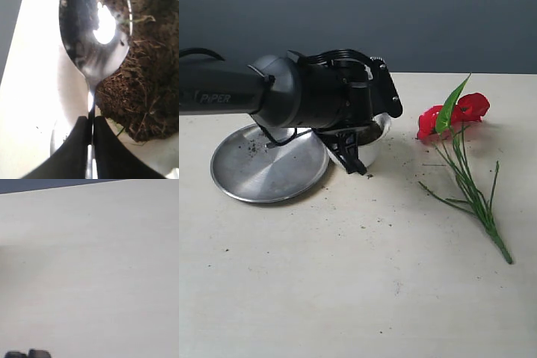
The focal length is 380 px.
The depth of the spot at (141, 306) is 41.1 centimetres.
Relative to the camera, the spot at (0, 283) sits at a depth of 44.4 centimetres.
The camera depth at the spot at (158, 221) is 56.8 centimetres.
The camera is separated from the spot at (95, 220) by 57.5 centimetres.
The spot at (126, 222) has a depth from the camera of 56.7 centimetres.
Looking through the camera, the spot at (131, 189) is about 66.5 centimetres away.
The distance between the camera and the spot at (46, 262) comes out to 48.2 centimetres.
